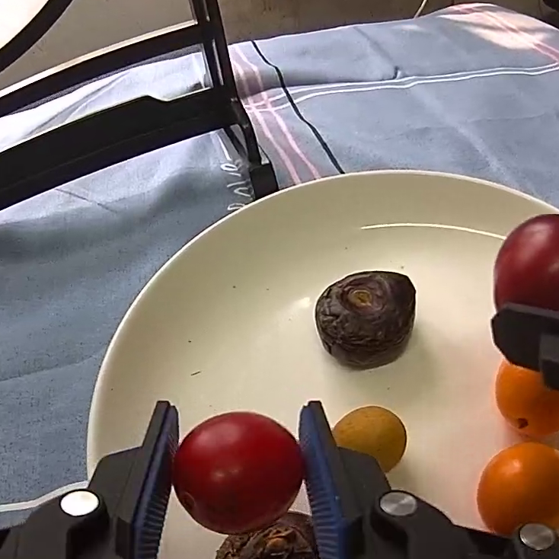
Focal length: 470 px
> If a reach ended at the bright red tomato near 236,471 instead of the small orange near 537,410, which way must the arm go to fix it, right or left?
right
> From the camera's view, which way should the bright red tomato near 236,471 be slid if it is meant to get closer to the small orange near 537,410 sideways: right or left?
right
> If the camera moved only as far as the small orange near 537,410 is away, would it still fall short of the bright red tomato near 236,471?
no
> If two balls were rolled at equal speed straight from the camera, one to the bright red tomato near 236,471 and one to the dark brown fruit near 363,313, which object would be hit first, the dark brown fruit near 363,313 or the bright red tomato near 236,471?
the bright red tomato
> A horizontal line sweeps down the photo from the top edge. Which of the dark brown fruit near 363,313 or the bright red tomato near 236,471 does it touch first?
the dark brown fruit
